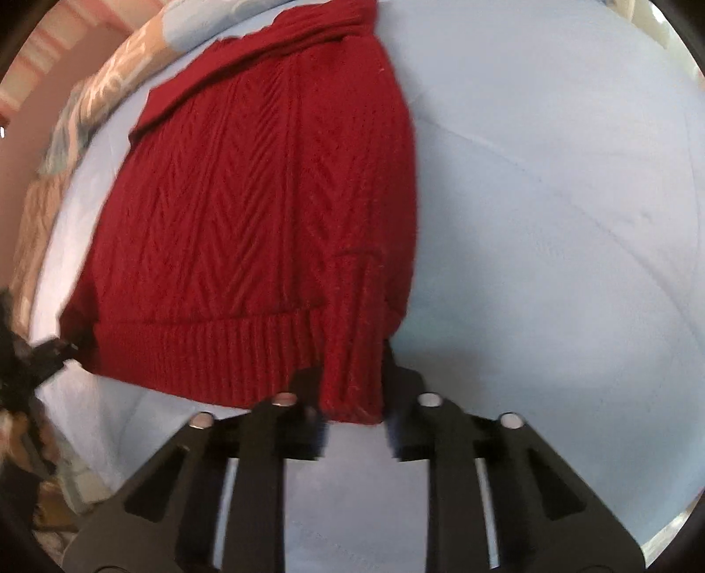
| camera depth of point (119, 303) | 0.182 m. |
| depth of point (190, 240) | 0.174 m. |
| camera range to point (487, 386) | 0.108 m. |
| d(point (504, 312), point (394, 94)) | 0.157 m. |
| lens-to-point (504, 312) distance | 0.113 m. |
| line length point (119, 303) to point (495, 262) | 0.293 m. |
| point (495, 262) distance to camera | 0.120 m. |
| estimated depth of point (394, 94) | 0.157 m. |
